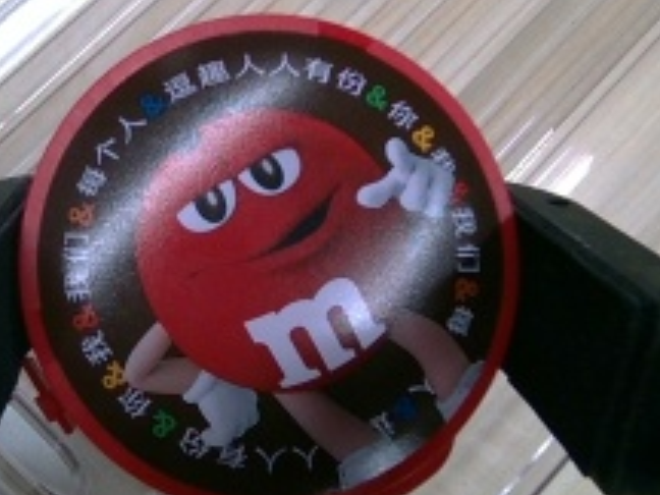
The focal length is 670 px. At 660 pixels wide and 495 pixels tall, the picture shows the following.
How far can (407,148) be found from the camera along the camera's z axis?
2.98 inches

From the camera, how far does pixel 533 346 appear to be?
3.54 inches

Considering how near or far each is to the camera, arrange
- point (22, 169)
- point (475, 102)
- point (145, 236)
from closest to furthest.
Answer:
point (145, 236) < point (22, 169) < point (475, 102)

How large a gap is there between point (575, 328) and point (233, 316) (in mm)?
40

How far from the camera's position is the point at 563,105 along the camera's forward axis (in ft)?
0.636

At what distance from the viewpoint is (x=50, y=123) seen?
0.154 metres

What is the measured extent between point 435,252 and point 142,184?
0.033 meters

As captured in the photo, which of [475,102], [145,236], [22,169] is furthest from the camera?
[475,102]

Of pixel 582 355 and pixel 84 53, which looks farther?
pixel 84 53

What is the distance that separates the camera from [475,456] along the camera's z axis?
0.597 ft

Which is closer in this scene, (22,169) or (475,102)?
(22,169)

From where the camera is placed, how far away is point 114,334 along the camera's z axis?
0.069 m

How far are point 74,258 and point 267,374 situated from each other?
2.4 centimetres

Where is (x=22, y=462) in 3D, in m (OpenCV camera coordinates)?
(-0.073, 0.052, 0.149)

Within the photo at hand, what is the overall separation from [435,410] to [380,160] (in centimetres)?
2.8

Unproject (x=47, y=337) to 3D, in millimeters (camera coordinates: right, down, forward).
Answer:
(-31, 10, 68)

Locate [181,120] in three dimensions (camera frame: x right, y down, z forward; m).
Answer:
(-0.016, -0.014, 0.070)

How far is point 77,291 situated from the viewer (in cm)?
6.9

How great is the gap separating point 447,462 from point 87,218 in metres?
0.137

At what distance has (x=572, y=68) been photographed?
0.195m

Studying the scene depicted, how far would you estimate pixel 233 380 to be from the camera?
0.071 meters
